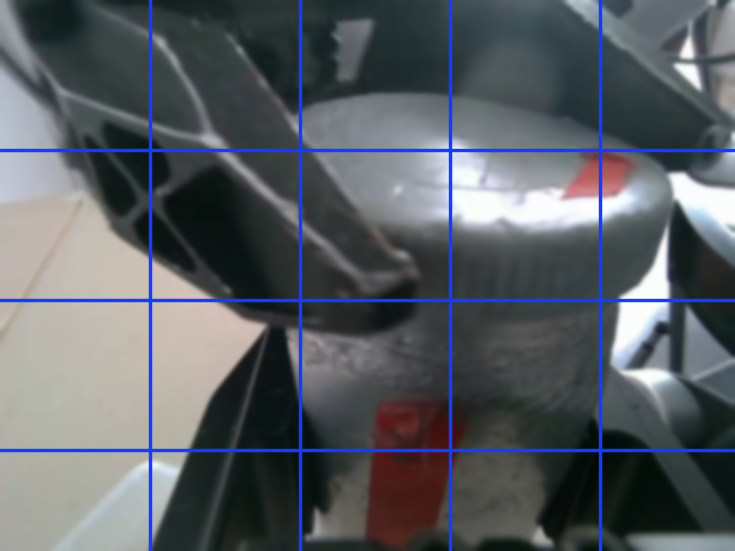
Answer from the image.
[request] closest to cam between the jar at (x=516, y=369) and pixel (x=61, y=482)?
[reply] jar at (x=516, y=369)
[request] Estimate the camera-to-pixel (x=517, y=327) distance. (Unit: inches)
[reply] 2.0
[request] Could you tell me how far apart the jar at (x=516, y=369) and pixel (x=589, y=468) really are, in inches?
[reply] 0.9
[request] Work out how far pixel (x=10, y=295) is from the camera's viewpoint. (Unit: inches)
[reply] 16.3
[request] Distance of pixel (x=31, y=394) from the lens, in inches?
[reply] 12.2
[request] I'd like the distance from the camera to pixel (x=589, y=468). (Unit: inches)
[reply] 2.5
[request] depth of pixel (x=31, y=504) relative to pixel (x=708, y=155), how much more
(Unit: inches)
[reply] 7.3
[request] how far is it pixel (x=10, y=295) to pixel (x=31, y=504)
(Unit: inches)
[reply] 9.9
